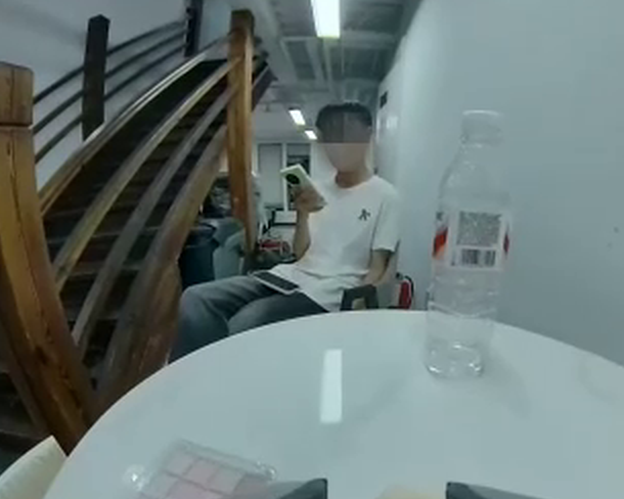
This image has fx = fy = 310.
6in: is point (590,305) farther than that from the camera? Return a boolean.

True

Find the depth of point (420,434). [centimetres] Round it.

18cm from the camera.

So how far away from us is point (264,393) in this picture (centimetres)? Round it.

About 25cm from the camera.

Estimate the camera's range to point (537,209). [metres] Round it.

Depth: 0.57m.

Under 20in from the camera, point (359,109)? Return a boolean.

False

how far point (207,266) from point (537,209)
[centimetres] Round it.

About 183cm.

